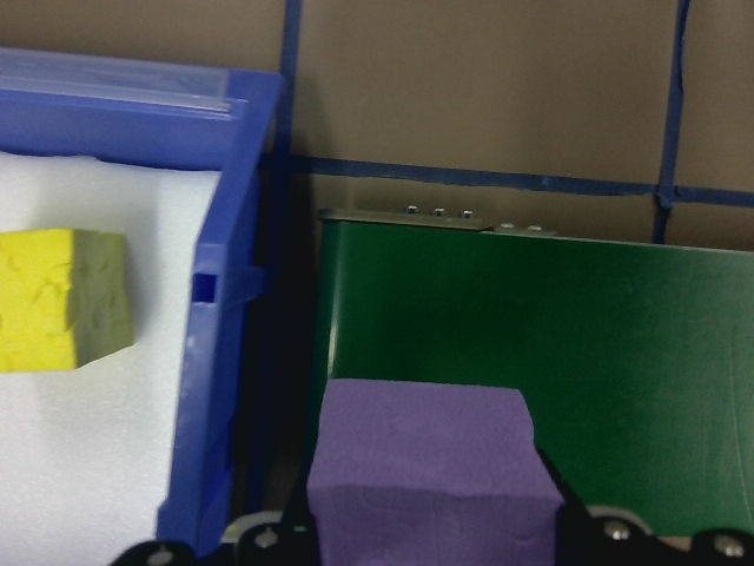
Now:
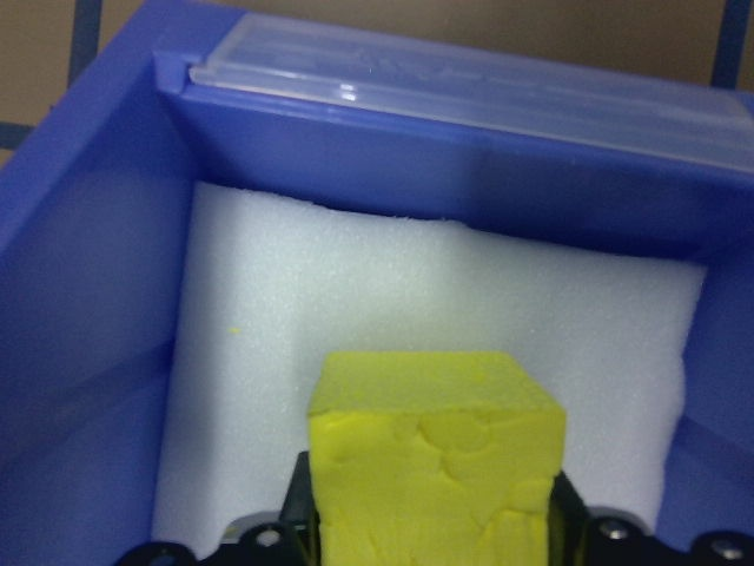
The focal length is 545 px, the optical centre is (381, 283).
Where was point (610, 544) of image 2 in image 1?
on the gripper
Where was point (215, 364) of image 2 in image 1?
out of view
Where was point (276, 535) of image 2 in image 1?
on the gripper
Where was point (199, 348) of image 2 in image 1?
out of view
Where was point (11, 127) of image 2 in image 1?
out of view
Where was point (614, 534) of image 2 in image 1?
on the gripper
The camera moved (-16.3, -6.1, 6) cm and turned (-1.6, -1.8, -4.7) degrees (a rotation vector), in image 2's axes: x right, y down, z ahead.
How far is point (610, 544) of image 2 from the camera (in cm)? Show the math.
Match in image 1: it moves with the camera, so can't triangulate
Depth ≈ 10.4 cm
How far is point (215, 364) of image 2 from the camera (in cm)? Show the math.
Match in image 1: out of view, so can't triangulate
Depth ≈ 24.4 cm
